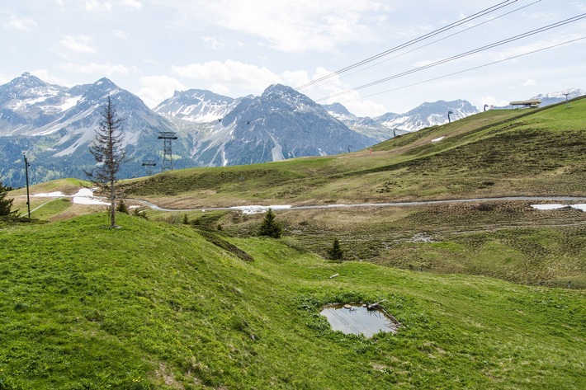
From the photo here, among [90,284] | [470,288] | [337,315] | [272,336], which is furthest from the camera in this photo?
[470,288]

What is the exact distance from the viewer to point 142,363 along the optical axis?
558 inches

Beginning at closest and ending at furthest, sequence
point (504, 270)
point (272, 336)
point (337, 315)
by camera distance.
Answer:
point (272, 336)
point (337, 315)
point (504, 270)

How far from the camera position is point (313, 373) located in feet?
64.2

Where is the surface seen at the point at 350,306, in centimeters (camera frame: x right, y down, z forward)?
(526, 1022, 2962)

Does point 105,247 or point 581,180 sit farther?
point 581,180

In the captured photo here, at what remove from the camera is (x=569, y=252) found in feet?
164

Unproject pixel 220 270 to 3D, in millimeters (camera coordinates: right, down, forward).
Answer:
(-6417, 6747, 28703)

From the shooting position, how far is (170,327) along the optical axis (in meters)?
17.3

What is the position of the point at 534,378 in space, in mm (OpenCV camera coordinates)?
(15916, 12134, 21297)

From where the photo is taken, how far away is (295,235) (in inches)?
2995

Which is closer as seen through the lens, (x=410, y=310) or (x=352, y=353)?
(x=352, y=353)

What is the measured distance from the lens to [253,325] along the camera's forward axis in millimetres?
22500

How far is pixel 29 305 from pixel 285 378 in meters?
13.5

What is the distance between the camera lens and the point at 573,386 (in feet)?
68.7

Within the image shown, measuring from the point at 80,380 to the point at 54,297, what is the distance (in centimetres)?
656

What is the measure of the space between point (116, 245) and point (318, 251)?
42620mm

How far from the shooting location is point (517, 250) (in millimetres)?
53156

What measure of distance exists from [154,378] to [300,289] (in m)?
19.6

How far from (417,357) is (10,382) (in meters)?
22.2

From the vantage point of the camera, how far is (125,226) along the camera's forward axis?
98.9 feet

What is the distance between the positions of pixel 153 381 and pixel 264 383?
569 centimetres

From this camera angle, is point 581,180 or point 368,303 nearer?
point 368,303
